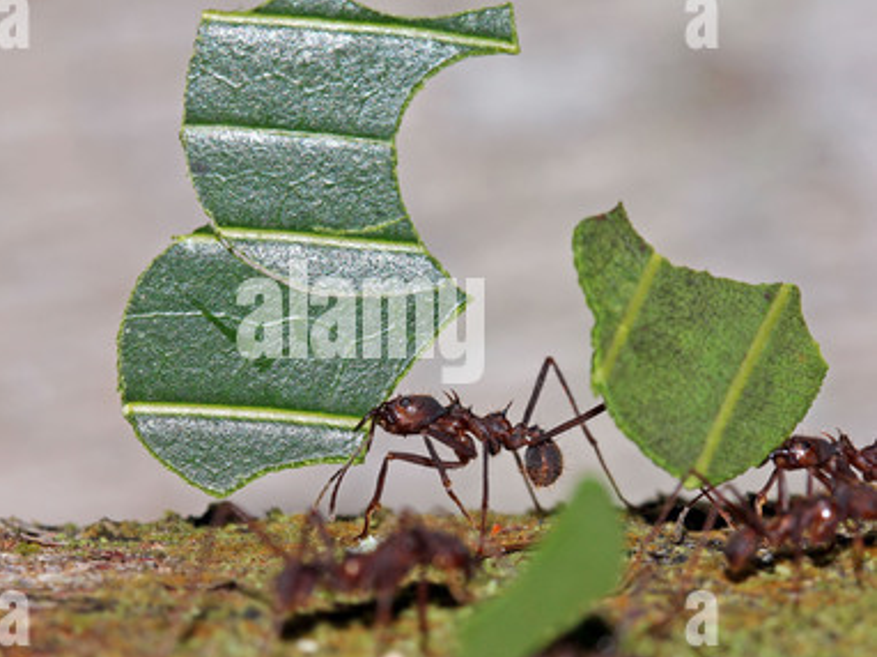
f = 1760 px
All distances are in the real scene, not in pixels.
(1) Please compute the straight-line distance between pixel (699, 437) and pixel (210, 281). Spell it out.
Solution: Two centimetres.
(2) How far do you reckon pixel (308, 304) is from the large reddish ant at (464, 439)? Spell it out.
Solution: One centimetre.
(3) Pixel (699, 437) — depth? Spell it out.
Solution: Six centimetres.
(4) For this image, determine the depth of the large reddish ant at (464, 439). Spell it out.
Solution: Seven centimetres.
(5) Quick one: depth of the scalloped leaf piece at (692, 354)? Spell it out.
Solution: Six centimetres.
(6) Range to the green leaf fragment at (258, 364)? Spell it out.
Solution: Six centimetres.
